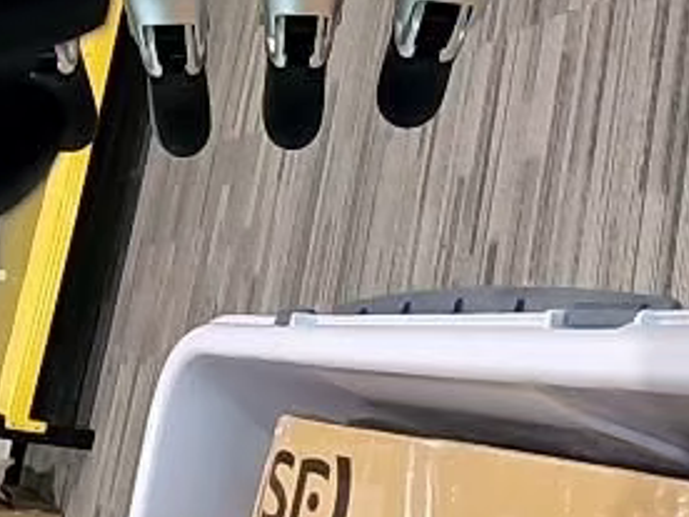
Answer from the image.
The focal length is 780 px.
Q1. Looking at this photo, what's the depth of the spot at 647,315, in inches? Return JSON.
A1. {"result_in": 8.8}

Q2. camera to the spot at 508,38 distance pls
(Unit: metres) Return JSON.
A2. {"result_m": 0.892}

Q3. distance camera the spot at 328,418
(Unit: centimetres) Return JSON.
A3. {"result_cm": 41.0}

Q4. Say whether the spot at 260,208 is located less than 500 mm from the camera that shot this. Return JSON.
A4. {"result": false}

